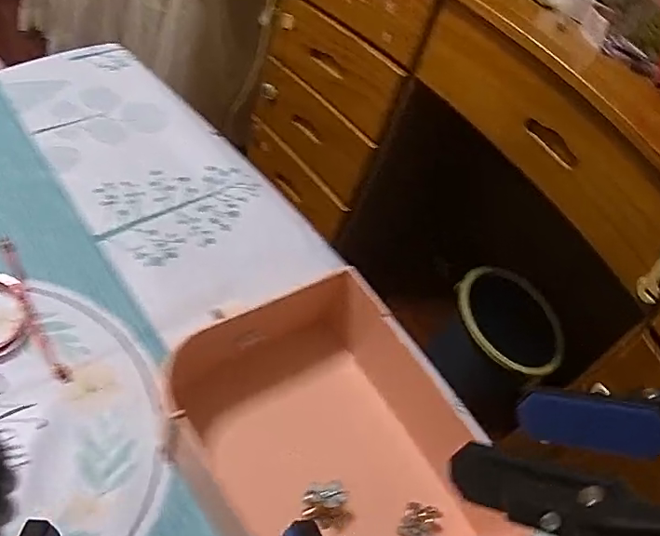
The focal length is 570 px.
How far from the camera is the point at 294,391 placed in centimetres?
31.7

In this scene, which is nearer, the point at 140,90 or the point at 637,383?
the point at 140,90

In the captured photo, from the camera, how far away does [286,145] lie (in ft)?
3.942

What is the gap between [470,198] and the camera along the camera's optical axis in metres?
1.289

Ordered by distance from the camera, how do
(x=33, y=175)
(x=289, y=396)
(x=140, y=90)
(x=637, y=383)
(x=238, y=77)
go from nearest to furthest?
(x=289, y=396) → (x=33, y=175) → (x=140, y=90) → (x=637, y=383) → (x=238, y=77)

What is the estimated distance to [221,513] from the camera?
0.776 feet

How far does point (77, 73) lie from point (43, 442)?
355mm

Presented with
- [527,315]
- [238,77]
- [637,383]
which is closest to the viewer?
[637,383]

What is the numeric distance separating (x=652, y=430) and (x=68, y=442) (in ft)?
0.851

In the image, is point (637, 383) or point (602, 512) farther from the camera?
point (637, 383)

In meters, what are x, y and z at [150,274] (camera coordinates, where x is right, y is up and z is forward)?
(-0.110, -0.003, 0.341)

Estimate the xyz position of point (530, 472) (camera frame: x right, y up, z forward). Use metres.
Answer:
(0.058, -0.052, 0.144)

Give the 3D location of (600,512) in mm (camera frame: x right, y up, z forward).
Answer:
(68, -52, 116)

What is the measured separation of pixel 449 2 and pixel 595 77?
0.237 m

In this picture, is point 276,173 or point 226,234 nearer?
point 226,234

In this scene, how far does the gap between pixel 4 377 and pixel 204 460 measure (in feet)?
0.423

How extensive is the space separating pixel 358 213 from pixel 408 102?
0.268m

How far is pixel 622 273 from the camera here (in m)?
0.709

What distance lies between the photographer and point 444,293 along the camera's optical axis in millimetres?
1429

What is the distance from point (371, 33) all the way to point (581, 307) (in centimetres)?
65.3

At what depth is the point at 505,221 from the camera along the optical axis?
124.2 centimetres

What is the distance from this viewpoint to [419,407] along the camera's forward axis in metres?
0.310

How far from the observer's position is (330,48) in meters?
1.003
